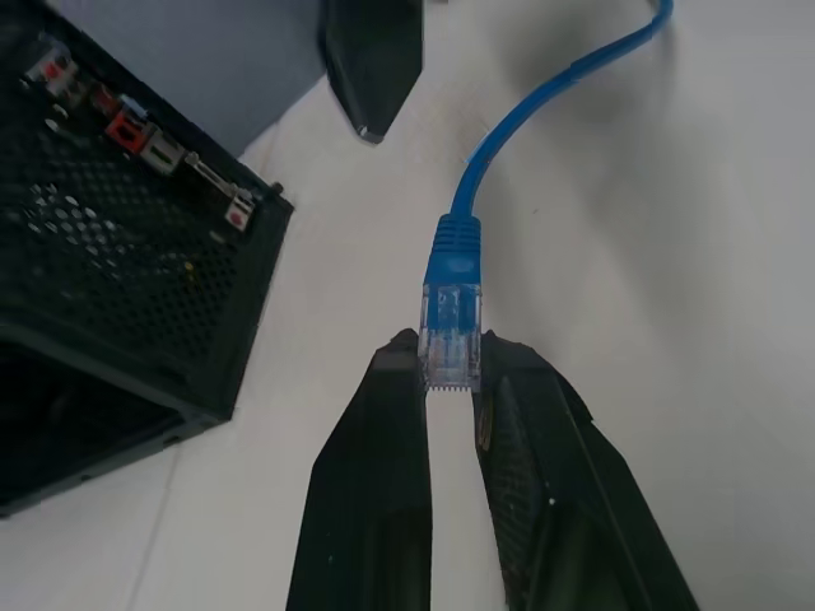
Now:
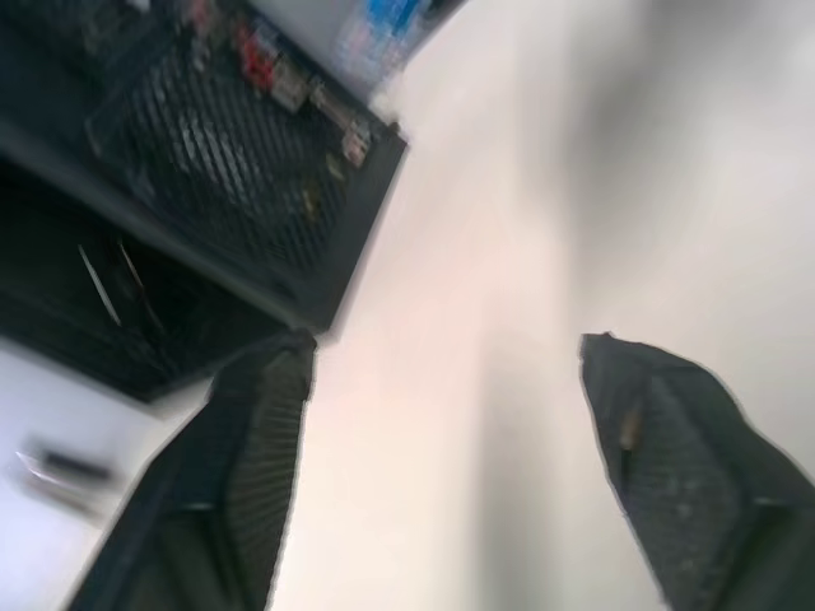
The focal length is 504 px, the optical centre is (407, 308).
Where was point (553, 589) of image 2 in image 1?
out of view
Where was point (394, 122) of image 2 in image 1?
[276, 183]
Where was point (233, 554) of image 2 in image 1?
on the gripper
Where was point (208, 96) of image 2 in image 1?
[66, 158]
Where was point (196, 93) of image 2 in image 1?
[51, 155]
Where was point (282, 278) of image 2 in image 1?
[165, 356]
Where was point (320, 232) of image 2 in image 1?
[205, 302]
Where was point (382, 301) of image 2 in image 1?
[282, 372]
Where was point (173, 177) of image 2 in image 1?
[26, 252]
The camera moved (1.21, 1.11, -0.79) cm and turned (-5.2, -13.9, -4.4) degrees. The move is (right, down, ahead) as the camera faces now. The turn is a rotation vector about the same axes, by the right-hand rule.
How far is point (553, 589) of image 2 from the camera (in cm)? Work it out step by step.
In image 1: out of view, so can't triangulate
Estimated depth ≈ 11.4 cm
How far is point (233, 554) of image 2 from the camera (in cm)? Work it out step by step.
In image 1: it moves with the camera, so can't triangulate
Estimated depth ≈ 6.2 cm
